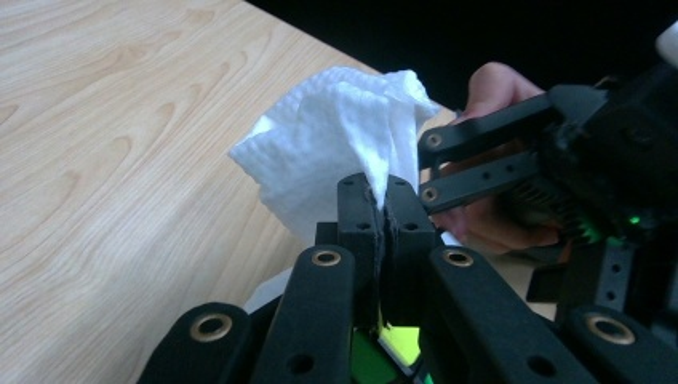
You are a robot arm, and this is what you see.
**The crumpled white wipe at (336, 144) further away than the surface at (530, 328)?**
yes

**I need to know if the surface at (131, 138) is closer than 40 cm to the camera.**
yes

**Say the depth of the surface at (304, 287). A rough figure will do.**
0.06 m

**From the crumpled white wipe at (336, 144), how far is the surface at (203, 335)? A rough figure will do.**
0.07 m

